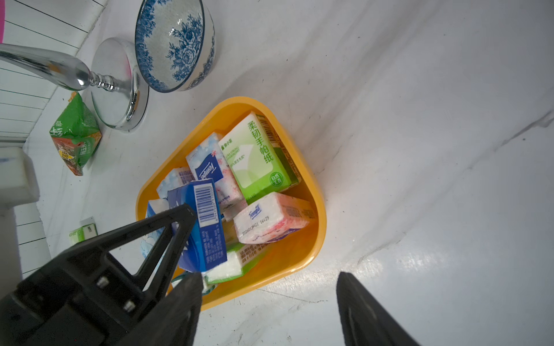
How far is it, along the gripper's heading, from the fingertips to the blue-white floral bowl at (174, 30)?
Something like 10.0 inches.
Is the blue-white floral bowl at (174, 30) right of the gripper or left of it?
The blue-white floral bowl at (174, 30)? left.
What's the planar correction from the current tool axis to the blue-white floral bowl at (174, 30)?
Move 5.2 inches to the left and 5.2 inches up.
